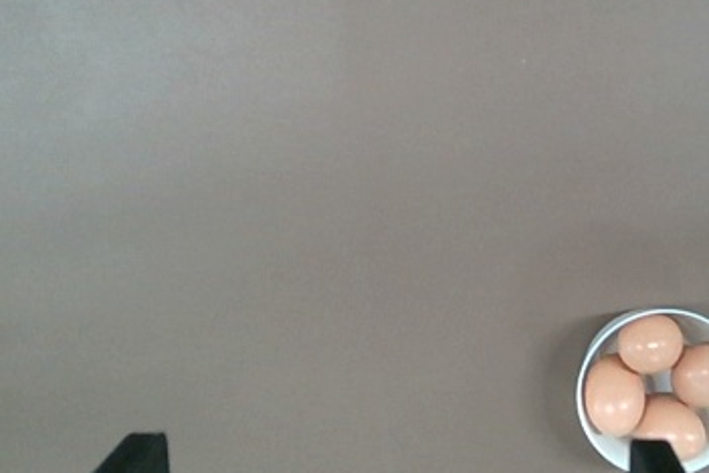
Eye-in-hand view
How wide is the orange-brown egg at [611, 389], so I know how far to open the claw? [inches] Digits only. 1.6
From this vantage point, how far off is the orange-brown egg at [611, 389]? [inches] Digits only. 20.6
